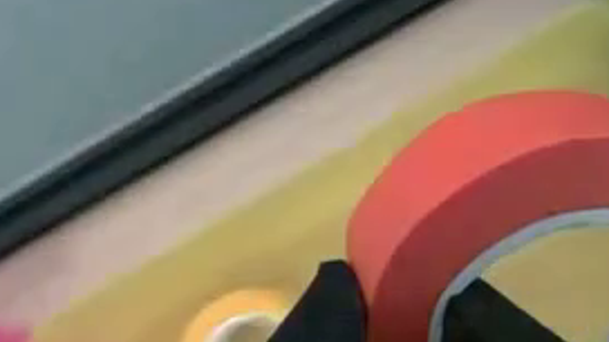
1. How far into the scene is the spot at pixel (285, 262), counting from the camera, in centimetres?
approx. 31.4 centimetres
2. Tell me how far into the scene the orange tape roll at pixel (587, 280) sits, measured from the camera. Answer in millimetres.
approx. 290 millimetres
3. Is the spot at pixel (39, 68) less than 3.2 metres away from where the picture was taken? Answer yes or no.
yes
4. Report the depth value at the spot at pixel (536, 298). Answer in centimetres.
approx. 29.3 centimetres
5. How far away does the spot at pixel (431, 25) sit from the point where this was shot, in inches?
approx. 12.6 inches
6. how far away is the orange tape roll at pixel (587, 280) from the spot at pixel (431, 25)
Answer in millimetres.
approx. 127 millimetres
